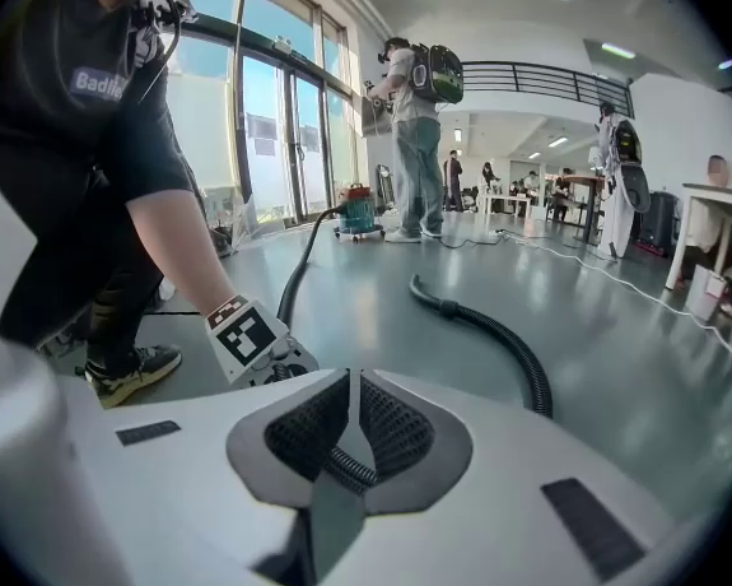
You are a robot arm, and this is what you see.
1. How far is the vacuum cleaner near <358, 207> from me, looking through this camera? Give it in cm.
148.4 cm.
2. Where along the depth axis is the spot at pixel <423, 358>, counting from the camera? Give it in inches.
17.8 in.
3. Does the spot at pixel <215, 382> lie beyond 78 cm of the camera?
Nope.
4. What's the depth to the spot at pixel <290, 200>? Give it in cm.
240.5 cm.
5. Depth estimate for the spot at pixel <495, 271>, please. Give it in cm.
87.9 cm.
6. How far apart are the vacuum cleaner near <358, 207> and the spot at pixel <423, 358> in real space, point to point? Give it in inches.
53.6 in.
